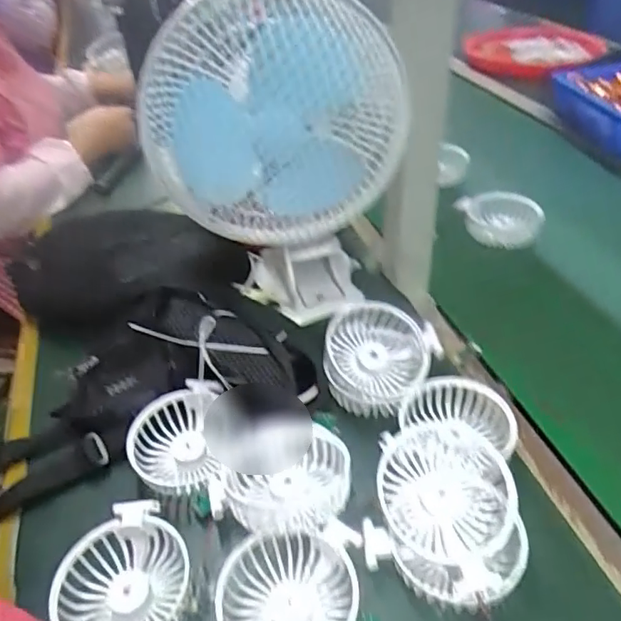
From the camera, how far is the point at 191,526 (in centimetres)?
42.2

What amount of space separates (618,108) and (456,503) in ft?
2.738

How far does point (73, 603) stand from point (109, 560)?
0.033 metres

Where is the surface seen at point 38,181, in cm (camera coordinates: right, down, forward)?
(-39.1, -18.5, 79.2)

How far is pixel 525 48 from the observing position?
1188 millimetres

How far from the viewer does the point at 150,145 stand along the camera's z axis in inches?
17.77

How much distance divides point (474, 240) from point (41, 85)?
77.5cm

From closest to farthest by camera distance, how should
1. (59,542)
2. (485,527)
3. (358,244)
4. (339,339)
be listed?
(485,527) → (59,542) → (339,339) → (358,244)

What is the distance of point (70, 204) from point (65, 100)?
36.5 cm

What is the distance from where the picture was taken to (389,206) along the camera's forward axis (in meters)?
0.615

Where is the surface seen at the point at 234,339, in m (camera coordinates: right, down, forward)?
(-0.064, 0.025, 0.462)

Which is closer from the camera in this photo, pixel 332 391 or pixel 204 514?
pixel 204 514

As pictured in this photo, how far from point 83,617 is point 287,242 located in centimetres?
34.5

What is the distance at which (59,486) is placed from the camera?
1.461 feet

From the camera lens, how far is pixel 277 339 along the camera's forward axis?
46.6 cm

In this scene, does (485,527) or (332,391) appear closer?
(485,527)

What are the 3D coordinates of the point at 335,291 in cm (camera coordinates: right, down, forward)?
(2.8, -2.0, 60.0)

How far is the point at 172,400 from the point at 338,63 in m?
0.301

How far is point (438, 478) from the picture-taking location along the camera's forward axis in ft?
1.285

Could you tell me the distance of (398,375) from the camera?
19.01 inches

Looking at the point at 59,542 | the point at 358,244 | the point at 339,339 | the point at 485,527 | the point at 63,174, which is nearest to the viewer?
the point at 485,527

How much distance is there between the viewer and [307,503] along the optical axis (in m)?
0.382

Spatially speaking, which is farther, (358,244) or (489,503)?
(358,244)
